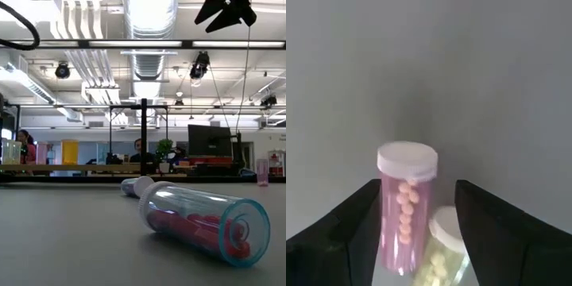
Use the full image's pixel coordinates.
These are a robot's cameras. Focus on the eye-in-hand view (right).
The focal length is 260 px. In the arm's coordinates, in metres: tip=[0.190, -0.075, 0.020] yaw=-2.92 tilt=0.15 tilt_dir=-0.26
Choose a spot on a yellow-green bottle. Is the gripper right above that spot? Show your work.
Yellow-green bottle: at (438, 250)
Going straight down, the gripper lands at: (420, 187)
Gap right in the image: about 0.010 m
Gap up in the image: about -0.037 m
Image right, in the arm's axes = (cos(yaw), sin(yaw)) = (cos(-2.92), sin(-2.92)) = (-0.976, -0.220)
Image up, in the arm's axes = (-sin(yaw), cos(yaw)) = (0.220, -0.976)
Move = gap right * image right + gap up * image up = 0.010 * (-0.976, -0.220) + (-0.037) * (0.220, -0.976) = (-0.018, 0.034) m
Target = tip + move = (0.190, -0.075) + (-0.018, 0.034) = (0.172, -0.041) m
Distance to move = sqrt((-0.018)^2 + 0.034^2) = 0.038 m
Lined up (within 0.02 m)? 0.038 >= 0.02, so no
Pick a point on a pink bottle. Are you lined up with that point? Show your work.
Pink bottle: at (407, 211)
Going straight down, the gripper lands at: (420, 187)
Gap right in the image: about -0.005 m
Gap up in the image: about -0.013 m
Image right, in the arm's axes = (cos(yaw), sin(yaw)) = (cos(-2.92), sin(-2.92)) = (-0.976, -0.220)
Image up, in the arm's axes = (-sin(yaw), cos(yaw)) = (0.220, -0.976)
Move = gap right * image right + gap up * image up = -0.005 * (-0.976, -0.220) + (-0.013) * (0.220, -0.976) = (0.002, 0.014) m
Target = tip + move = (0.190, -0.075) + (0.002, 0.014) = (0.192, -0.061) m
Distance to move = sqrt(0.002^2 + 0.014^2) = 0.014 m
Lined up (within 0.02 m)? 0.014 < 0.02, so yes
